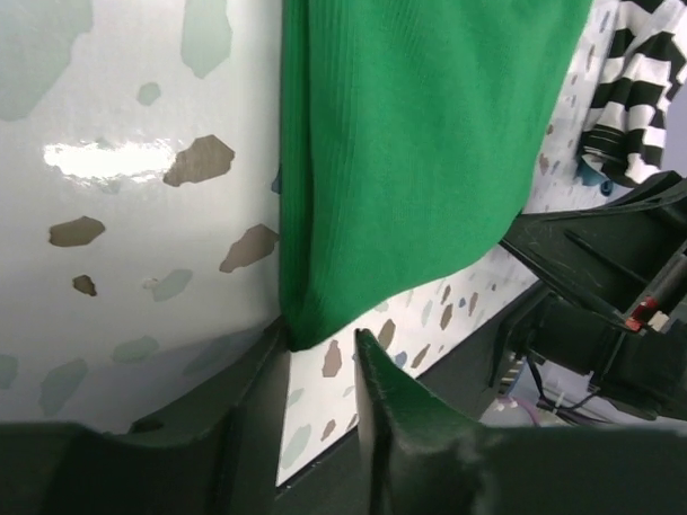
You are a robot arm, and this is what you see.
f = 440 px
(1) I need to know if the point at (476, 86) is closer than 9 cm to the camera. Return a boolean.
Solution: False
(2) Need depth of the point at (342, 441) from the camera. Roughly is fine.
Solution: 22 cm
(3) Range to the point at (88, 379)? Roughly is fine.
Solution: 10 cm
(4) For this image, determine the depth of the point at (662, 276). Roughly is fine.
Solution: 23 cm
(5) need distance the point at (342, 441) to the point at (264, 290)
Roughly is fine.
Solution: 12 cm
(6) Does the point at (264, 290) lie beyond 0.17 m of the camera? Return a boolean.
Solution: False
